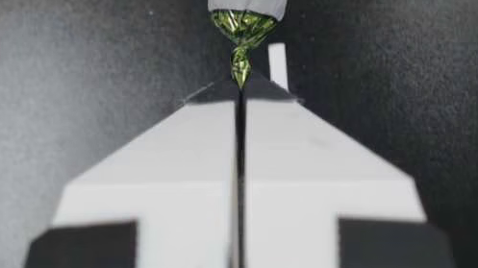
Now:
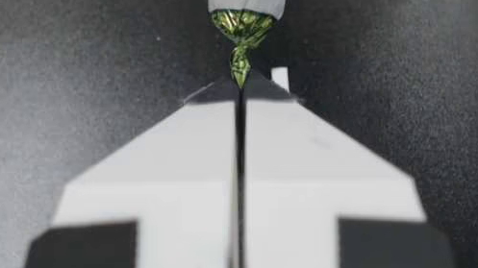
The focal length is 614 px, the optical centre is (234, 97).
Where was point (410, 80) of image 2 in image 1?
[411, 58]
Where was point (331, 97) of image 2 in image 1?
[329, 75]
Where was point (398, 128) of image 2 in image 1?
[398, 108]
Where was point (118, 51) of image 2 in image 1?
[110, 25]
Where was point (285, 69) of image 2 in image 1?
[282, 47]
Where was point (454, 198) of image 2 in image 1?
[452, 180]
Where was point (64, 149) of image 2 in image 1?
[57, 128]
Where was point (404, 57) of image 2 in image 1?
[405, 33]
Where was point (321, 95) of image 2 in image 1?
[319, 73]
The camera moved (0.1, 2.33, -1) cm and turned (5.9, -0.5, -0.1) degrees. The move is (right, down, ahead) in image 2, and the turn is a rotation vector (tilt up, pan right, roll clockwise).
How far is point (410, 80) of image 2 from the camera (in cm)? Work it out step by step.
Match in image 1: (411, 58)
Lens distortion: small
With the camera's turn undone = (411, 58) rotated by (-5.9, 0.5, 0.1) degrees = (417, 122)
Parallax in y = 122 - 80 = 42 px
Pixels from centre = 122 - 97 = 25 px
Depth = (focal length · move down - pixels from centre · move ahead) / parallax = (614 · 2.33 - 25 · (-1)) / 42 = (1430.62 - (-25)) / 42 = 1455.62 / 42 = 34.7 cm
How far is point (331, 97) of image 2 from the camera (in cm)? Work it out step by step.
Match in image 1: (329, 75)
Lens distortion: small
With the camera's turn undone = (329, 75) rotated by (-5.9, 0.5, 0.1) degrees = (335, 138)
Parallax in y = 138 - 97 = 41 px
Pixels from centre = 138 - 97 = 41 px
Depth = (focal length · move down - pixels from centre · move ahead) / parallax = (614 · 2.33 - 41 · (-1)) / 41 = (1430.62 - (-41)) / 41 = 1471.62 / 41 = 35.9 cm
